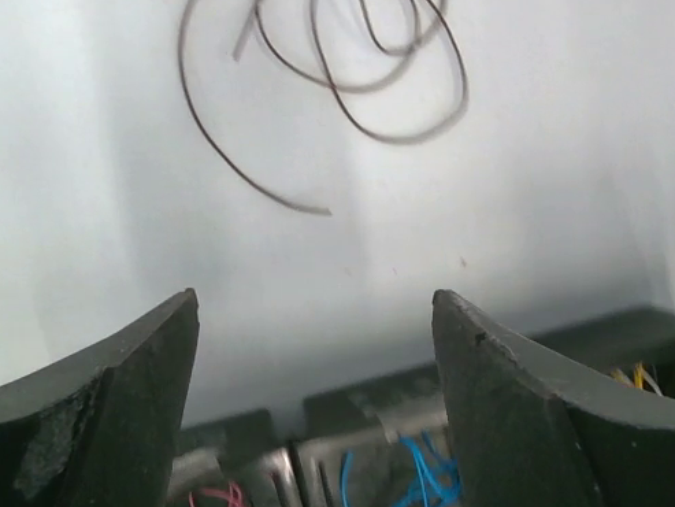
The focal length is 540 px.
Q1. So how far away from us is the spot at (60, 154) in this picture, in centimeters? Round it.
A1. Around 28 centimeters.

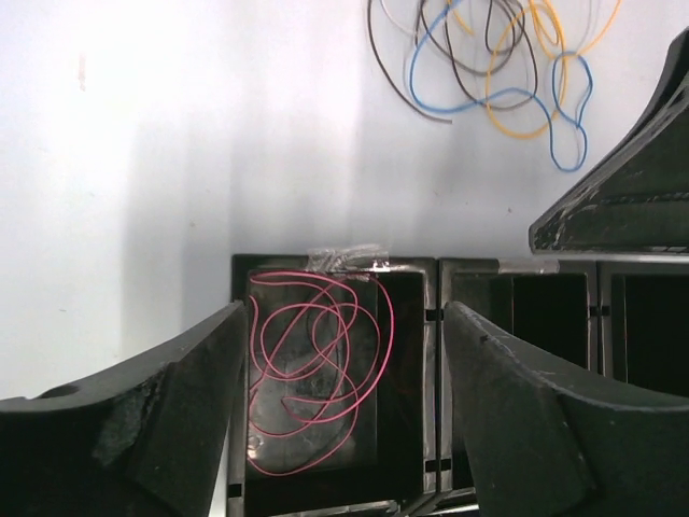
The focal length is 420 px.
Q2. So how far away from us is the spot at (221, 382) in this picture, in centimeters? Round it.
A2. Around 12 centimeters.

